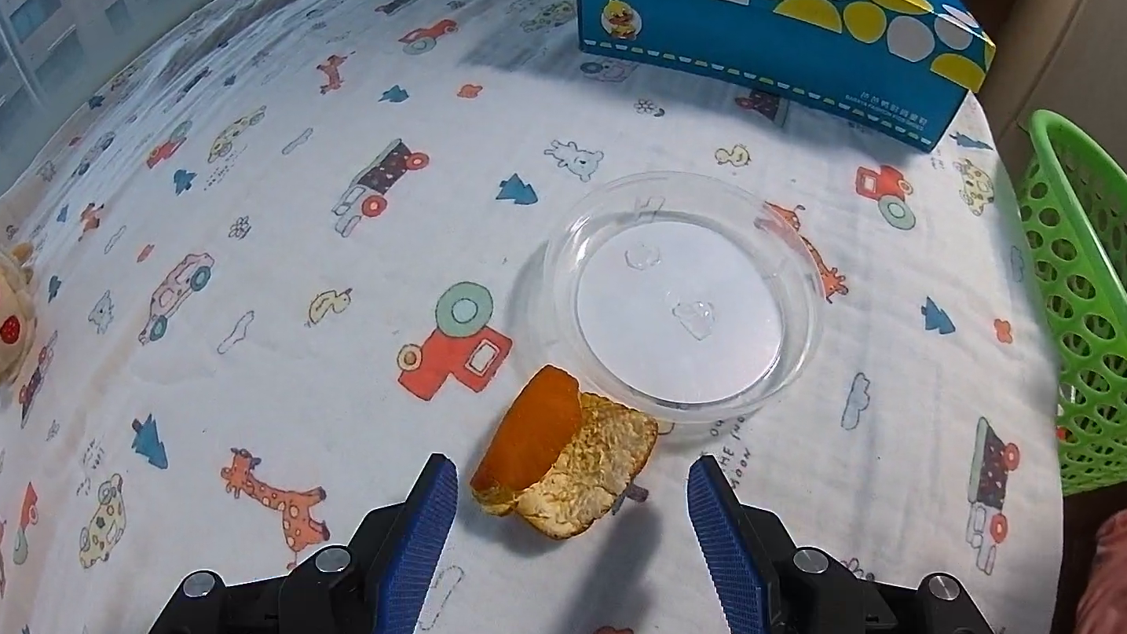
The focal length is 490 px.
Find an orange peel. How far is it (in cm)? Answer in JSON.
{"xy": [565, 463], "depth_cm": 12.5}
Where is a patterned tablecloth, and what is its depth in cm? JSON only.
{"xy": [271, 243], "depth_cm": 18.1}
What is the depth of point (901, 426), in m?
0.141
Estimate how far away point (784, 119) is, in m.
0.217
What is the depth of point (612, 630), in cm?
11.8
